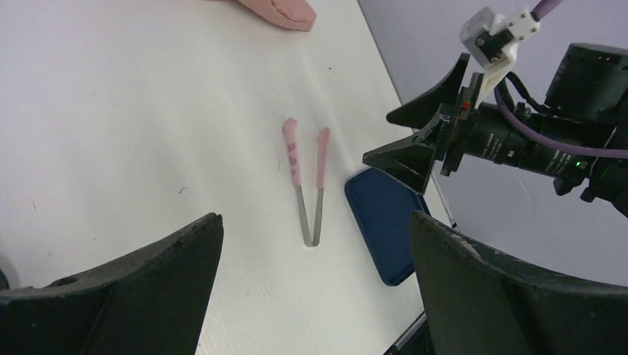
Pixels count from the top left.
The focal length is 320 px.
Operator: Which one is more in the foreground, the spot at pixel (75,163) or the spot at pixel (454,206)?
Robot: spot at pixel (75,163)
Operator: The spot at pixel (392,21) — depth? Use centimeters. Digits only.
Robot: 75.6
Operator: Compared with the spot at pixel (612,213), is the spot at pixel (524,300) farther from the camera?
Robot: nope
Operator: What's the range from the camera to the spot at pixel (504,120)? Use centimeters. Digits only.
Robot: 30.4
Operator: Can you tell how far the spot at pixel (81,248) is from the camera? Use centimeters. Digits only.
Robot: 27.9
